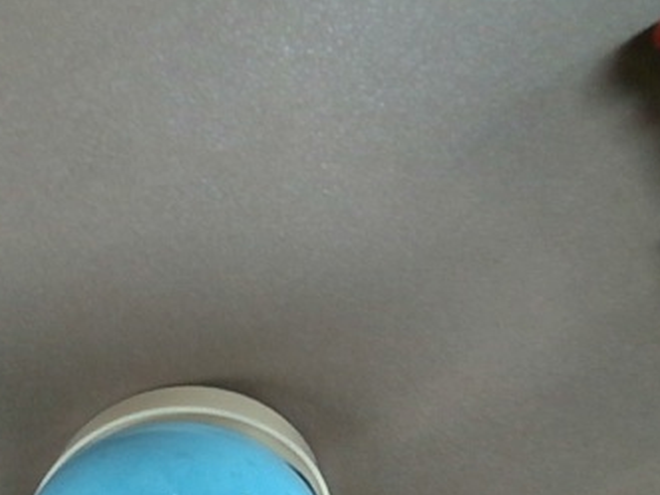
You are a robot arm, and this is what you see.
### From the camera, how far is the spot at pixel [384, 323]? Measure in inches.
6.0

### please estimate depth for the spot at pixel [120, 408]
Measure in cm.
14.0

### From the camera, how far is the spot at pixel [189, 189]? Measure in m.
0.144

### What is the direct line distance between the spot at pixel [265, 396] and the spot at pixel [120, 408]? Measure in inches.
1.1

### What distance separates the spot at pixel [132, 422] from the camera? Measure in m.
0.135

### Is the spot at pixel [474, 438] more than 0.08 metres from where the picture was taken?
yep

